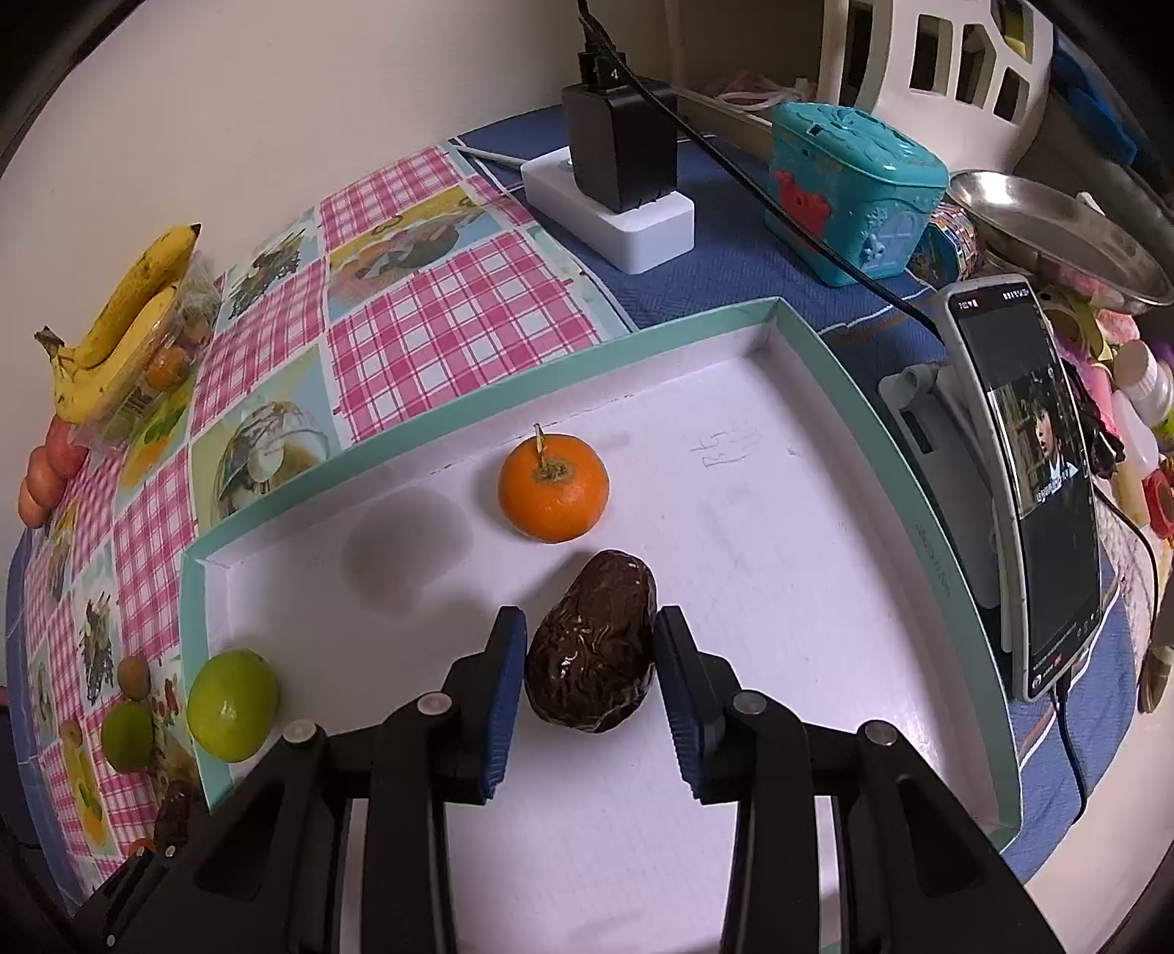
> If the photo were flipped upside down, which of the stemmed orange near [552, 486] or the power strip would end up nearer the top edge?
the stemmed orange
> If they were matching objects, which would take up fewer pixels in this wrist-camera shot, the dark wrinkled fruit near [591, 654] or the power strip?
the power strip
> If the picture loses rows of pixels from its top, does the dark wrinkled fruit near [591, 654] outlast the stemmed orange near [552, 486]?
yes
